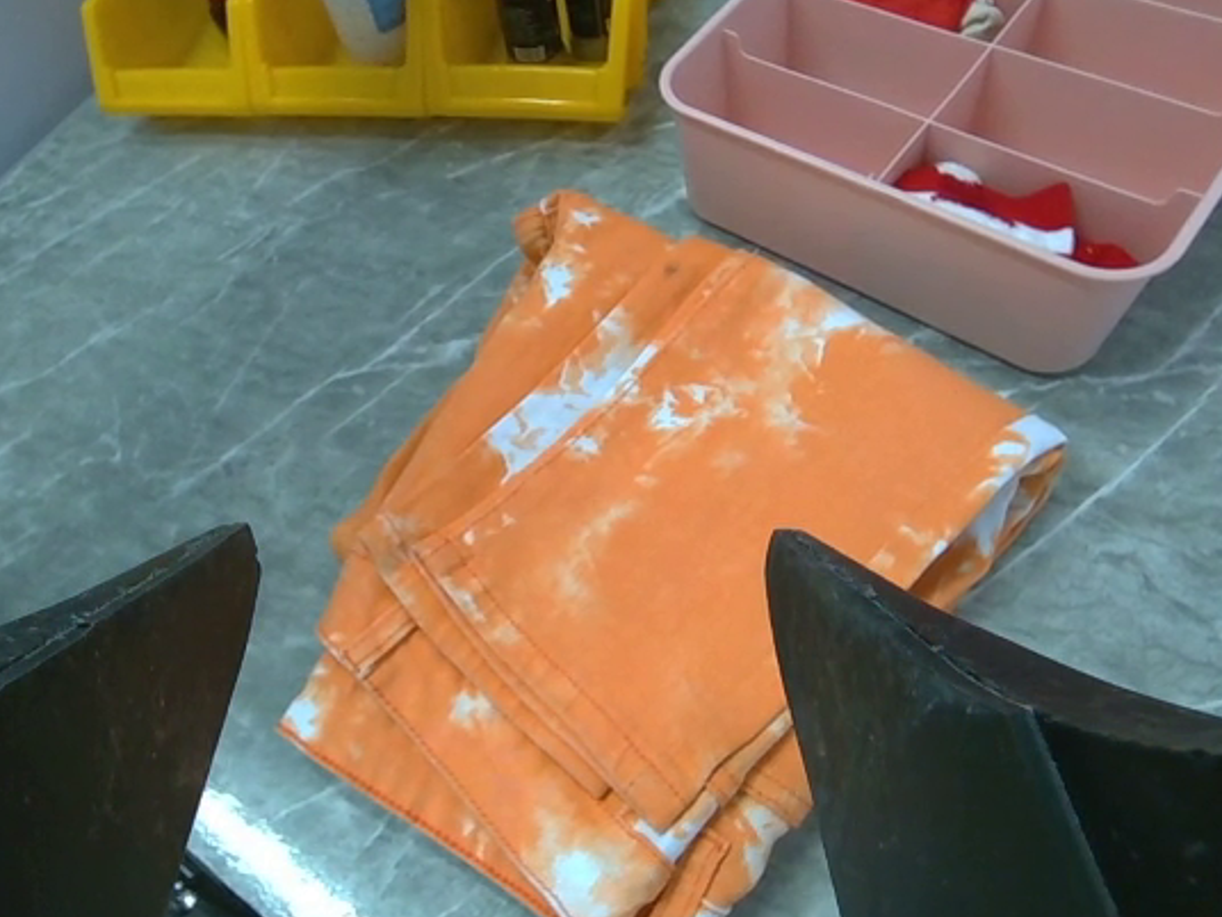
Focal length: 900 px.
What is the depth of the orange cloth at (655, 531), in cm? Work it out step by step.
True span ~ 28.0 cm
Edges: (435, 836), (827, 295)
Apparent span = sqrt((827 - 435)**2 + (836 - 295)**2) = 668 px
Distance = focal length * true span / apparent span = 900 * 28.0 / 668 = 37.7 cm
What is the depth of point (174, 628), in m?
0.118
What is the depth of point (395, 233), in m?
0.531
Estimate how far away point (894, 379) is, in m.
0.368
